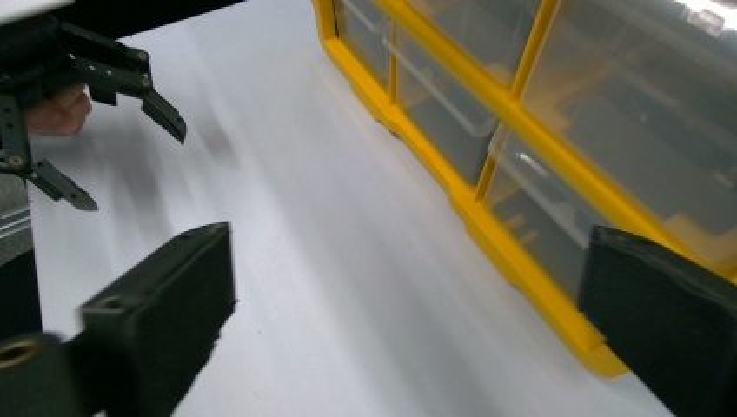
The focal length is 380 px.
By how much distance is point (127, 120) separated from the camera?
0.380 m

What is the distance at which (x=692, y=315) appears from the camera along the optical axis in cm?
6.4

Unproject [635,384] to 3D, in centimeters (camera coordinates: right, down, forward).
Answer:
(16.7, 11.1, 23.4)

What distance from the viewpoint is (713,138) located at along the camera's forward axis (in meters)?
0.126

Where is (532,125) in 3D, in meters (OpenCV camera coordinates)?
(0.085, -0.042, 0.194)

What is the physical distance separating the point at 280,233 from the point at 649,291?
26.2 cm

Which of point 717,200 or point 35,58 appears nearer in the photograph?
point 717,200

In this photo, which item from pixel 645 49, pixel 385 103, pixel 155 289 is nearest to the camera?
pixel 155 289

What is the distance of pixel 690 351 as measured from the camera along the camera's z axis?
65 millimetres

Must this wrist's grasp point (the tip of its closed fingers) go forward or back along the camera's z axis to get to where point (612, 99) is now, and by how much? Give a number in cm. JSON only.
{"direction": "forward", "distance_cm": 4.1}

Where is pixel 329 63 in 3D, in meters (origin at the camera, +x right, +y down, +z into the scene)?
(-0.043, -0.161, 0.420)

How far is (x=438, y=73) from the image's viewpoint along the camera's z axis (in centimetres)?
24.5

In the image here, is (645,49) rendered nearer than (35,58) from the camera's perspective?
Yes

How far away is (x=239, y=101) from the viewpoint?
39.0 cm

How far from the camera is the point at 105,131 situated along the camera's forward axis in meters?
0.373

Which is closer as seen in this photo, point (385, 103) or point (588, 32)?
point (588, 32)

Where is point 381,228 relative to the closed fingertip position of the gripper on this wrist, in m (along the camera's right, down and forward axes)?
(0.002, 0.010, 0.189)

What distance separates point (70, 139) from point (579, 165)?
0.437 m

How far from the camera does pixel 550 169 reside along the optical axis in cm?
19.4

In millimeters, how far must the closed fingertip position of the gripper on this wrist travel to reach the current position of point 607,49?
113

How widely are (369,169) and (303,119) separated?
3.65 inches

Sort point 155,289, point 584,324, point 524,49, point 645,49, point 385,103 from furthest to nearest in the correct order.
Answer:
point 385,103 > point 584,324 > point 524,49 > point 645,49 > point 155,289

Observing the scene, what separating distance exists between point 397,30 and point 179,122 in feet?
0.582

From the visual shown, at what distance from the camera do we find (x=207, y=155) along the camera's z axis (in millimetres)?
352

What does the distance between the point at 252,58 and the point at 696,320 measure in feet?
1.486

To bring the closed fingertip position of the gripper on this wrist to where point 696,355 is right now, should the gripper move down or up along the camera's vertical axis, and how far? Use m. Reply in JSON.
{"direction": "down", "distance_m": 0.018}

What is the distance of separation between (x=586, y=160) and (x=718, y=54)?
0.219ft
